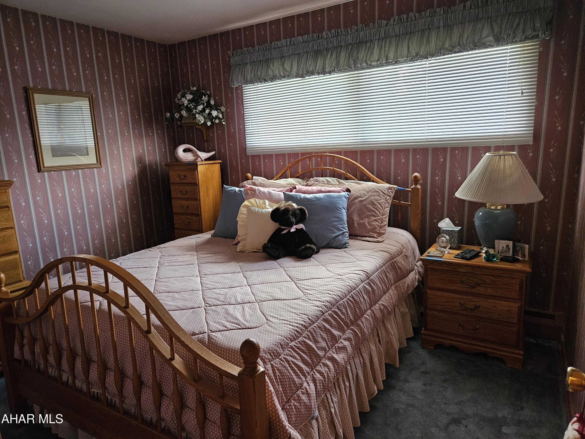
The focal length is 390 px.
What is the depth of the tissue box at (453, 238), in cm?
272.0
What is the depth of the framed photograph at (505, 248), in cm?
239.4
